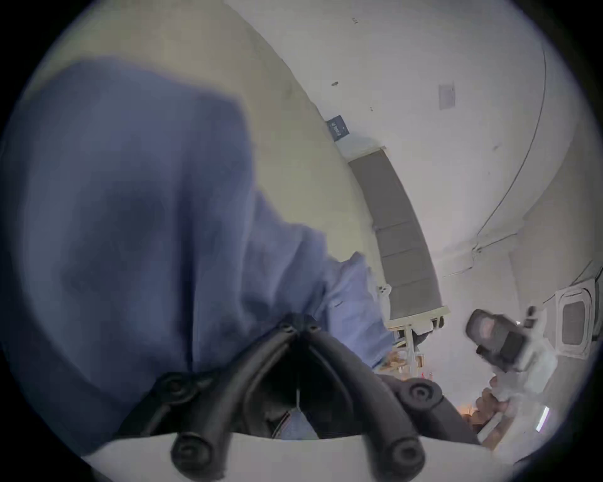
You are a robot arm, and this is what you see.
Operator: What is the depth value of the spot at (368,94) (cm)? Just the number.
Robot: 82.1
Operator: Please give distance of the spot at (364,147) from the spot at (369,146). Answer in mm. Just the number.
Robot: 44
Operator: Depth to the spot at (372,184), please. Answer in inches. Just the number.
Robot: 41.9
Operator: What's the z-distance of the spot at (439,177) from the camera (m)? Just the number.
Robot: 1.474
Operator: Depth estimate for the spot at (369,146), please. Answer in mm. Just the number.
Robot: 1200
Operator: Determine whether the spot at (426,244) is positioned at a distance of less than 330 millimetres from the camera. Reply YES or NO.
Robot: NO
